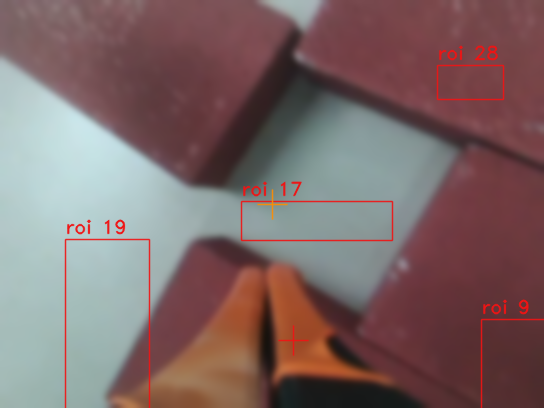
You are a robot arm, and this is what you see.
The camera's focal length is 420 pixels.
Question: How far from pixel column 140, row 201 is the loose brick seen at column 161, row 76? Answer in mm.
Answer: 110 mm

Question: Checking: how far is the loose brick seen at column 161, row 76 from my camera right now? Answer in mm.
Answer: 248 mm

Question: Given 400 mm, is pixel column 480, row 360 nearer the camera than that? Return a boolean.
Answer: true

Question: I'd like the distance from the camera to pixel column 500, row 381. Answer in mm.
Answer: 205 mm

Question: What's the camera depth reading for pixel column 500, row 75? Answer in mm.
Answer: 210 mm

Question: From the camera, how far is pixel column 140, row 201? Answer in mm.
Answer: 319 mm

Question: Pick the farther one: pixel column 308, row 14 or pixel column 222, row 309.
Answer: pixel column 308, row 14

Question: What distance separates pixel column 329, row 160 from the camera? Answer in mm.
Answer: 280 mm

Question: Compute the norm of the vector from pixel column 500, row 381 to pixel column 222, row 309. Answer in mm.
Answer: 181 mm

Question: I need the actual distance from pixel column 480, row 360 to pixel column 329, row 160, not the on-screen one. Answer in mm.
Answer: 141 mm

